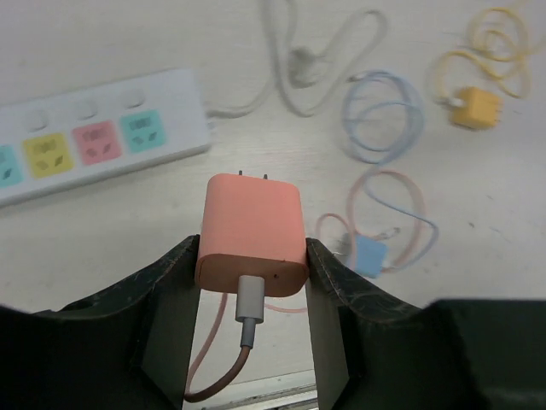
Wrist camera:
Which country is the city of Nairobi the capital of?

Kenya

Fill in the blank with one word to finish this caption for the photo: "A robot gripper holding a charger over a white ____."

Surface

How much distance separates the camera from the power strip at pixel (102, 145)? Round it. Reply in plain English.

The z-distance from the camera to the power strip at pixel (102, 145) is 30 centimetres.

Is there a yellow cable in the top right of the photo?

Yes, there is.

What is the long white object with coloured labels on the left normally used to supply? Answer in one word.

Electricity

